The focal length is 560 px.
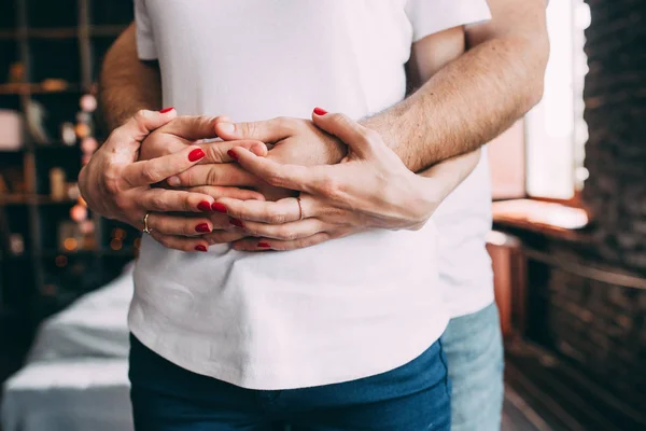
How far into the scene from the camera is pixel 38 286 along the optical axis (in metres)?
4.42

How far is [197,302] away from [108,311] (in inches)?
69.0

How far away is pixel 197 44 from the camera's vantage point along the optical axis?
2.21 ft

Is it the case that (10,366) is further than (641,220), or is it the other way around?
(10,366)

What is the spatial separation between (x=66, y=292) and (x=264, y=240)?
157 inches

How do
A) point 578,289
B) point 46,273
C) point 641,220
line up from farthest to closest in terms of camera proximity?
1. point 46,273
2. point 578,289
3. point 641,220

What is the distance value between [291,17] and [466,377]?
2.13 ft

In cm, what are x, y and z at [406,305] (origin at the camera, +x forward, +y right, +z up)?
(65, 10, -11)

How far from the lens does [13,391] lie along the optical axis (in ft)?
6.04

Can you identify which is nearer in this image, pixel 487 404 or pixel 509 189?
pixel 487 404

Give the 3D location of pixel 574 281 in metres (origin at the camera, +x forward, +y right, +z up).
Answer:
(3.22, 1.45, -0.38)

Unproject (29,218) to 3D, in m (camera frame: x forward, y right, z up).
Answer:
(4.52, -2.38, -0.02)

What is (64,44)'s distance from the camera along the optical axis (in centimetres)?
454

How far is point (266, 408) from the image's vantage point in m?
0.65

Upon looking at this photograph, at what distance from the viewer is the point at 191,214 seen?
66 centimetres

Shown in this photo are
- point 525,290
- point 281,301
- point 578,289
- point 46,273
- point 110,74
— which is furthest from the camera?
point 46,273

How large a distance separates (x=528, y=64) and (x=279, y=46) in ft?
1.04

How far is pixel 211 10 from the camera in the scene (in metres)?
0.67

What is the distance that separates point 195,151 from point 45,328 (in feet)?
5.78

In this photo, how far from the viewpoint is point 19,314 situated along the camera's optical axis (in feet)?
14.4

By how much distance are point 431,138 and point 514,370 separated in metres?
3.15

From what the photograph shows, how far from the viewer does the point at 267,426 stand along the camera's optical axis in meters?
0.69

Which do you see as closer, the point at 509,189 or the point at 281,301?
the point at 281,301
